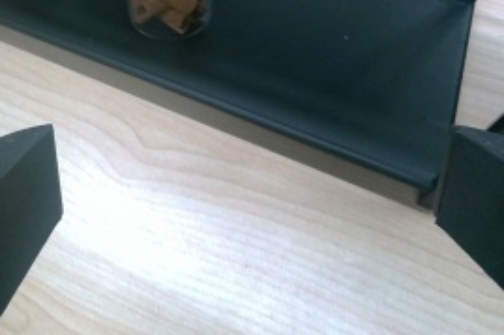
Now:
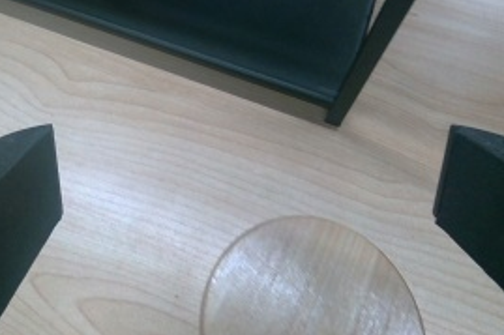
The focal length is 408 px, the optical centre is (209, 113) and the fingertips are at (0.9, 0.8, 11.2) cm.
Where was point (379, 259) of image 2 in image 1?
out of view
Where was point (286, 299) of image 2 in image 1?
out of view
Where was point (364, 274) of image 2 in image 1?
out of view
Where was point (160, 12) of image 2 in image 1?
[236, 75]
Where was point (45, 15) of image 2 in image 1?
[119, 75]
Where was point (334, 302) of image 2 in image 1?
out of view
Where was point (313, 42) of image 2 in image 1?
[401, 113]
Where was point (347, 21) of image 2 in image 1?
[436, 89]
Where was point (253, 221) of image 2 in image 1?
[348, 320]
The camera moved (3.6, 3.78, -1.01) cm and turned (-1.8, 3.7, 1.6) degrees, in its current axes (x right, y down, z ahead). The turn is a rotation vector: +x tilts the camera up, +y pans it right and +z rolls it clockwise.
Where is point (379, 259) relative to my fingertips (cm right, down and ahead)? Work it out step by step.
Same point in image 1: out of view, so can't triangulate
Depth ~ 13.2 cm
Right of the camera = (x - centre x) * depth / focal length = (379 - 209) * 13.2 / 408 = 5.5 cm
Down from the camera = (y - centre y) * depth / focal length = (259 - 113) * 13.2 / 408 = 4.7 cm
From the fingertips = (right, down, depth) - fingertips = (5.5, 4.7, 13.2) - (0.9, 0.8, 11.2) = (4.6, 3.9, 2.0) cm
Between the fingers? no
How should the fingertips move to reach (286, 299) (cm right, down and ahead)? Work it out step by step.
Same point in image 1: out of view, so can't triangulate
Depth ~ 12.5 cm
Right of the camera = (x - centre x) * depth / focal length = (286 - 209) * 12.5 / 408 = 2.4 cm
Down from the camera = (y - centre y) * depth / focal length = (299 - 113) * 12.5 / 408 = 5.7 cm
From the fingertips = (right, down, depth) - fingertips = (2.4, 5.7, 12.5) - (0.9, 0.8, 11.2) = (1.5, 4.9, 1.3) cm
Between the fingers? no
